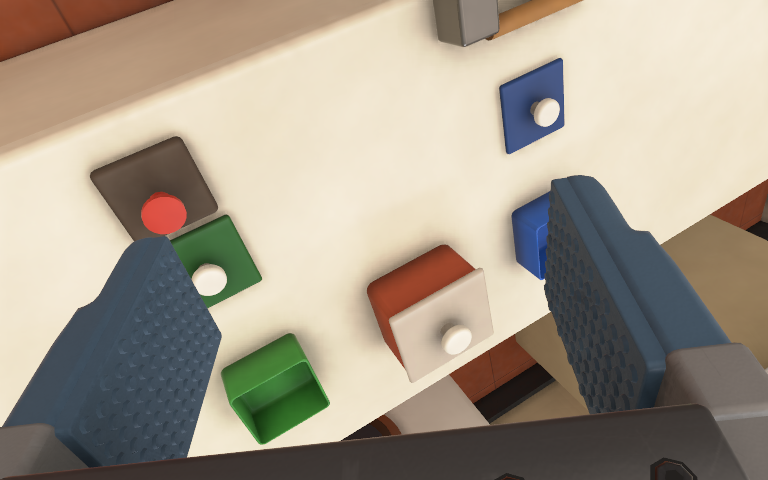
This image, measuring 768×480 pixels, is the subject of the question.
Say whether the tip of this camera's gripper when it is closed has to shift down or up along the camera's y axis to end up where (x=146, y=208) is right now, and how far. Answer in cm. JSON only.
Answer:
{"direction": "up", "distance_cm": 3.3}

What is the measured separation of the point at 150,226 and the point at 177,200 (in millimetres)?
32

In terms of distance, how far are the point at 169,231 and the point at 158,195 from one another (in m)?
0.034

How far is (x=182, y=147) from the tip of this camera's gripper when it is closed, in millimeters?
389

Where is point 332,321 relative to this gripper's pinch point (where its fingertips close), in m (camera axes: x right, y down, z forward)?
(-0.063, 0.100, 0.534)

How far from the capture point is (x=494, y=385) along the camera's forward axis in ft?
8.653

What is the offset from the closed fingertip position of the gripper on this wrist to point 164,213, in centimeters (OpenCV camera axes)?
(-18.4, -2.9, 30.6)

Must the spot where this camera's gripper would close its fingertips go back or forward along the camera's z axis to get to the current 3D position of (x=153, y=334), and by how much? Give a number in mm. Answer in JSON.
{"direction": "back", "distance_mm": 20}

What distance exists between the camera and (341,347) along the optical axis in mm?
695

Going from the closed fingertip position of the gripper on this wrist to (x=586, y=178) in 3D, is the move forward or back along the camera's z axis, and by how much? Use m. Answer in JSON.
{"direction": "back", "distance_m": 0.019}

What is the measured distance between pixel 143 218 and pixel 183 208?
33 millimetres

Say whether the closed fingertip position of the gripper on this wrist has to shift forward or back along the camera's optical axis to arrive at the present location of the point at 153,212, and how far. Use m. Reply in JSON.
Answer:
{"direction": "forward", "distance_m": 0.301}

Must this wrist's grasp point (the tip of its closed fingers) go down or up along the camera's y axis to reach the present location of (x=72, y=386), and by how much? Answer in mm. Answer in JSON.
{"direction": "down", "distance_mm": 19}

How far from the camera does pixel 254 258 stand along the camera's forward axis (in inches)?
22.35

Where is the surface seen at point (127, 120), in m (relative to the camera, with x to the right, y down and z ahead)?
(-0.225, -0.105, 0.445)

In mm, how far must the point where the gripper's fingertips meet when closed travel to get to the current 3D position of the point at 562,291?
48

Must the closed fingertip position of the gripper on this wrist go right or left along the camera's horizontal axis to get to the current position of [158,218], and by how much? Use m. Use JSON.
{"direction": "left", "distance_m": 0.189}

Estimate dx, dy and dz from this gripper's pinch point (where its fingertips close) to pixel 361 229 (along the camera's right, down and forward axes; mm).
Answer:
(-23, -19, 485)

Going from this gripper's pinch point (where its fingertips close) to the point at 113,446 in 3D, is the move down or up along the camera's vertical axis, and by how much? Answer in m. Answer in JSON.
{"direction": "down", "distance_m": 0.031}

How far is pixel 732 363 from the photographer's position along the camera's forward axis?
71 millimetres
